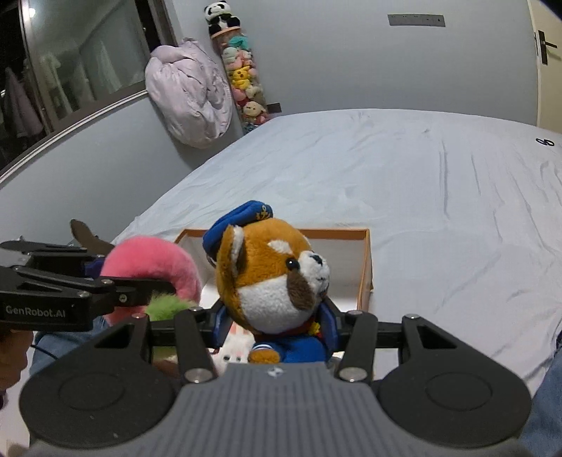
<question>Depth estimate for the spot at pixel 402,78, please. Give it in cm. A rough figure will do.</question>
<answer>approximately 152 centimetres</answer>
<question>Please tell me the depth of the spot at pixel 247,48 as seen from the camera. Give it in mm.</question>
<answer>approximately 1866 millimetres</answer>
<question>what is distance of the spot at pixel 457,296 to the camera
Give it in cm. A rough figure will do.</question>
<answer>approximately 33 centimetres</answer>
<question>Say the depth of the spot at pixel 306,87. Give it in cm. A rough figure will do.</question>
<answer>approximately 197 centimetres</answer>
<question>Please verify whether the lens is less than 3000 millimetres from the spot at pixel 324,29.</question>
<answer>yes</answer>
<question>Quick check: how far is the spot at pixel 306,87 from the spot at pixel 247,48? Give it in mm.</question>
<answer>approximately 644 millimetres</answer>
